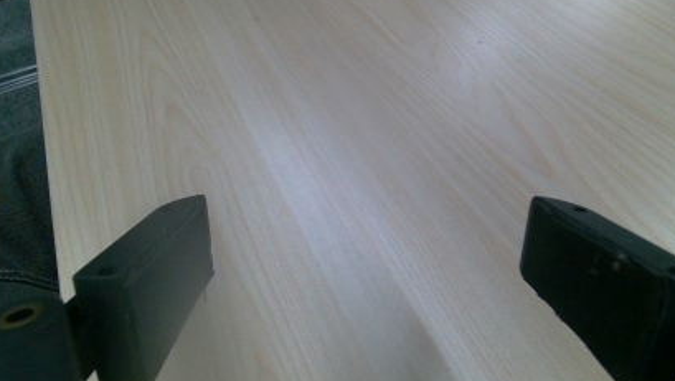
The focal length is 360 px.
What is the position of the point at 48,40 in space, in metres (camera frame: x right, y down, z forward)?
(-0.207, -0.108, 0.251)

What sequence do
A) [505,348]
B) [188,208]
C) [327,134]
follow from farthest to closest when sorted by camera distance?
[327,134] > [505,348] > [188,208]

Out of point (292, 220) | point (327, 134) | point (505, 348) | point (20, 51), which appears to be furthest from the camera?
point (20, 51)

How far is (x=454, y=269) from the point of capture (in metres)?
0.163

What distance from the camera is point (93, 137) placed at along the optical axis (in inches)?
8.03

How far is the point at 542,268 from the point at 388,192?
0.101 metres

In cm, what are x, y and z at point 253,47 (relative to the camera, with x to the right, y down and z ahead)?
(-5.9, -10.0, 24.7)

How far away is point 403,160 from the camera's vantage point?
0.642 ft

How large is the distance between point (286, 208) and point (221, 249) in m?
0.036

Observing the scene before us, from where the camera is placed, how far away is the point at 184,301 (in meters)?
0.083

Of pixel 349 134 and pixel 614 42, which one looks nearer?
pixel 349 134

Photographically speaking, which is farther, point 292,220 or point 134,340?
point 292,220

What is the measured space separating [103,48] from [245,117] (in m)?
0.127

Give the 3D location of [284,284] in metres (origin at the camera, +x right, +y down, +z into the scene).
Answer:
(-0.024, 0.042, 0.159)

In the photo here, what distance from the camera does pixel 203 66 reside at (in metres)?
0.236

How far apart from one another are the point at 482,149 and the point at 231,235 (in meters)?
0.142

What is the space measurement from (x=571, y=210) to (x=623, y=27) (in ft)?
0.861

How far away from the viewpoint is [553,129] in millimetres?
208

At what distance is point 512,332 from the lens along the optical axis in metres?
0.149

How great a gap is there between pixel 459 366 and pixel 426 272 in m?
0.039

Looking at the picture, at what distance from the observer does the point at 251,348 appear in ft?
0.477

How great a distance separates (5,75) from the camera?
48.26 inches

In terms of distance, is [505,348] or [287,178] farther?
[287,178]
